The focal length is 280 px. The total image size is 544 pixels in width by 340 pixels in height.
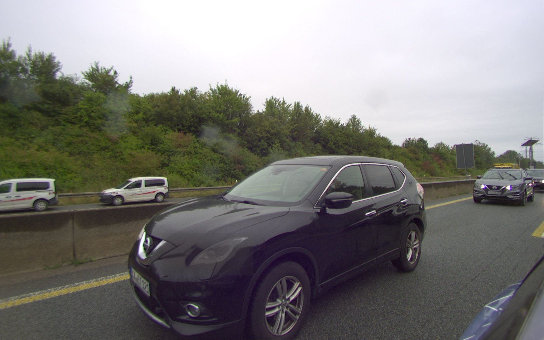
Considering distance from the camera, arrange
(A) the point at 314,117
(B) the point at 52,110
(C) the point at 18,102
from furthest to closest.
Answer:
1. (A) the point at 314,117
2. (B) the point at 52,110
3. (C) the point at 18,102

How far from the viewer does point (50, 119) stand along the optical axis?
27.9 m

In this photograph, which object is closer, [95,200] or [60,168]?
[95,200]

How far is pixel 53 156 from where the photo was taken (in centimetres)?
2218

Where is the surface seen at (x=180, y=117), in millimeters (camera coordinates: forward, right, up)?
(33635, -10509, 5672)

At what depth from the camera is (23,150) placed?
71.8 feet

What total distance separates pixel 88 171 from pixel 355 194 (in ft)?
87.0

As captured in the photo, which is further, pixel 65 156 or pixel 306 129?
pixel 306 129

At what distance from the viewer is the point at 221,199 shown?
143 inches

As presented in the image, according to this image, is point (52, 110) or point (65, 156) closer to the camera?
point (65, 156)

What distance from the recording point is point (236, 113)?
4399 centimetres

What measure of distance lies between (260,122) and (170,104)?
44.5ft

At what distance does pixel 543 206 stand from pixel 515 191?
109 centimetres

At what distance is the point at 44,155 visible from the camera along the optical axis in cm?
2162

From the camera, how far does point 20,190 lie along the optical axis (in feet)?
50.4

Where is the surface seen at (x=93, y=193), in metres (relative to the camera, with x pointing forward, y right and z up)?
(20.17, -12.53, -1.88)

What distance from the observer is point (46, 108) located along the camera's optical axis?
2973cm

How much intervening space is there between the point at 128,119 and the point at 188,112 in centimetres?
647

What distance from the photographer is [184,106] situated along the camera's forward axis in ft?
115

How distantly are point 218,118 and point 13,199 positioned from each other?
921 inches

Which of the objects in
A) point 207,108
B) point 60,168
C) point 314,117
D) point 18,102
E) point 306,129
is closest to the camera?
point 60,168

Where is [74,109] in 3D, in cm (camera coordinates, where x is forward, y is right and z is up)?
(2940, -2027, 580)

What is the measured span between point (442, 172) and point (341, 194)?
8490 centimetres
